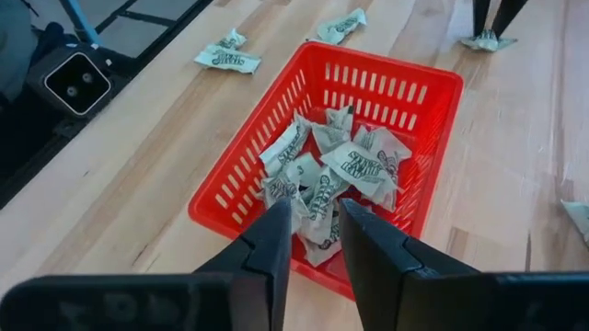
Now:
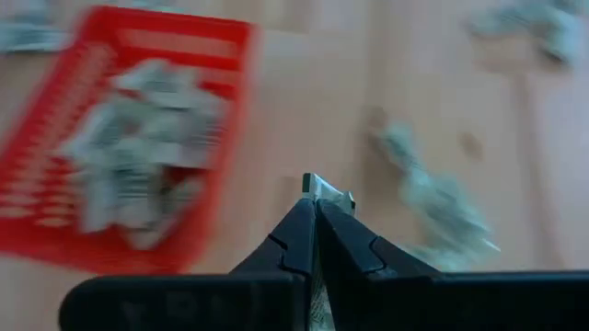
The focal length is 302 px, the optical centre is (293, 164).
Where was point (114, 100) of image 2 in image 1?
[304, 123]
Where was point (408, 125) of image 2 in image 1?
out of view
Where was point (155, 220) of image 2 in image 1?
[330, 239]
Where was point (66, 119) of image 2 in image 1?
[269, 131]
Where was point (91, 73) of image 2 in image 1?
[292, 95]
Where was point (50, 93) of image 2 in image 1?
[267, 106]
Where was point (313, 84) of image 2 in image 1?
[487, 140]
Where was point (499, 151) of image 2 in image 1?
out of view
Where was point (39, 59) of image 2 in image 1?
[231, 77]
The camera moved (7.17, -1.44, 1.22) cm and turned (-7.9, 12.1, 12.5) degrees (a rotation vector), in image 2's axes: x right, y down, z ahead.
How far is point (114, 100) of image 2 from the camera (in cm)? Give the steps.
In image 1: (304, 123)
Lens distortion: small
Corrected for the turn = (304, 123) rotated by (7.9, -12.1, -12.5) degrees = (225, 84)
Disparity in x = 225 - 114 = 111 px
Pixels from centre = 225 - 293 = -68 px
Depth = (focal length · move right - pixels from centre · move ahead) / disparity = (302 · 7.17 - (-68) · 1.22) / 111 = (2165.34 - (-82.96)) / 111 = 2248.3 / 111 = 20.3 cm
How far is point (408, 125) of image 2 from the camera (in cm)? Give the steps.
In image 1: out of view, so can't triangulate
Depth by eye ≈ 21.8 cm
